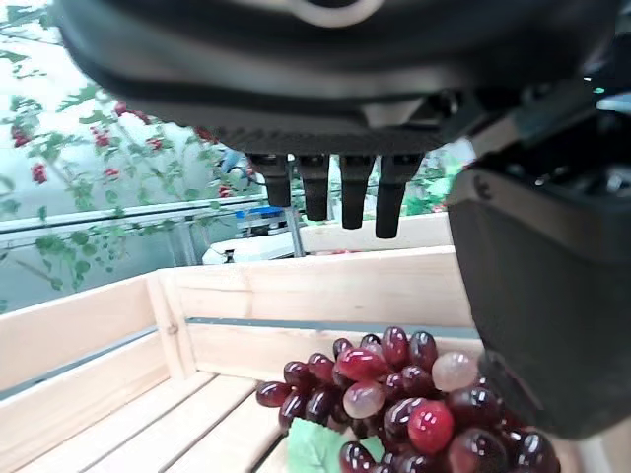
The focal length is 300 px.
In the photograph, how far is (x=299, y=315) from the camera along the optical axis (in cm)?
30.7

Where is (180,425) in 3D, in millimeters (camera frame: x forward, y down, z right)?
(317, 188, -159)

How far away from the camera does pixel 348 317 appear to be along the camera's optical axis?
0.902 feet

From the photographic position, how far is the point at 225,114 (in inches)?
2.39

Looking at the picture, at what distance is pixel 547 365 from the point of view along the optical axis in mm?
73

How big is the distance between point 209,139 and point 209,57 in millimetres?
19

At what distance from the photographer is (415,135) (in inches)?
2.57

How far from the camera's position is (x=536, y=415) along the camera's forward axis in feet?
0.26

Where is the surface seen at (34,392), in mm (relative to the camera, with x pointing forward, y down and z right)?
(305, 151, -308)

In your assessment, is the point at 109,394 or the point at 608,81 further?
the point at 109,394

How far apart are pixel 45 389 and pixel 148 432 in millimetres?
118

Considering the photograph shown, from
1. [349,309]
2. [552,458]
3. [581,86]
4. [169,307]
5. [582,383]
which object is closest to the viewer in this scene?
[581,86]

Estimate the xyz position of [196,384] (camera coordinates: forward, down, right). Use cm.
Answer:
(38.6, 17.7, -17.3)

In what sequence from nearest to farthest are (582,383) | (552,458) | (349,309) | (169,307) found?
1. (582,383)
2. (552,458)
3. (349,309)
4. (169,307)

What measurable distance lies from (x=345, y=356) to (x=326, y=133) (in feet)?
0.66

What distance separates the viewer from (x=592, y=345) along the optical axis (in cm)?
6.8

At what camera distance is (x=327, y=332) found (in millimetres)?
293

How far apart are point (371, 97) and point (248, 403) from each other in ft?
1.16

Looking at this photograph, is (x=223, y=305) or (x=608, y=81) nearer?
(x=608, y=81)

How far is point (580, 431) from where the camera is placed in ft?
0.25

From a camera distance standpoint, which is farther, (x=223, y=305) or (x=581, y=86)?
(x=223, y=305)

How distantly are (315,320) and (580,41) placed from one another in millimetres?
277

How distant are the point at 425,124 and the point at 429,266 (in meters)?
0.18
